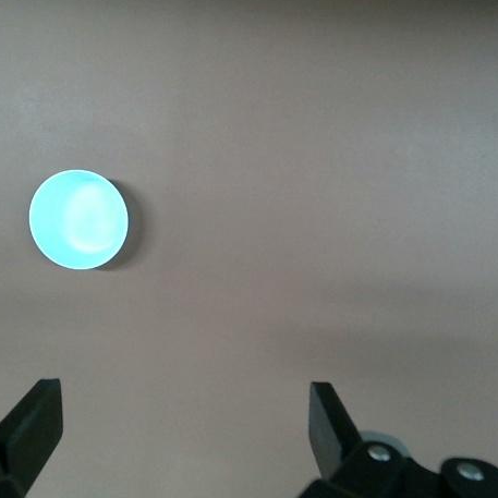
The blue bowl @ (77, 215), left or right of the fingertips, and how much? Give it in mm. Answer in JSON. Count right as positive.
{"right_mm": -164}
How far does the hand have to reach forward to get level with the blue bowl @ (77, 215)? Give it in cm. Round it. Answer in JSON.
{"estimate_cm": 38}
